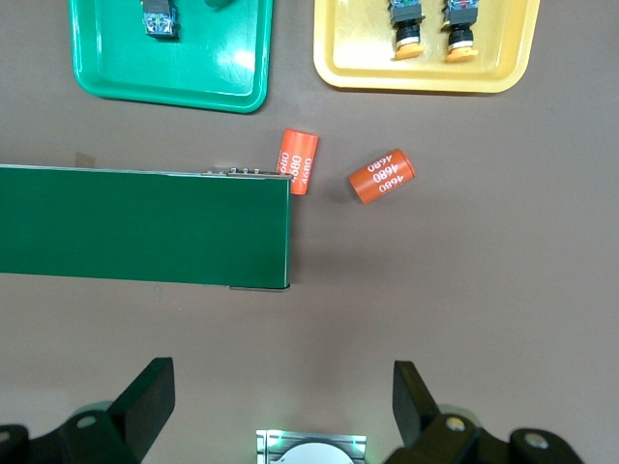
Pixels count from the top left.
> How far left/right, up/down and in/out from the fingertips is the cylinder at <390, 171>? Reply in plain English.
Looks like 12 cm to the right, 10 cm up and 34 cm forward.
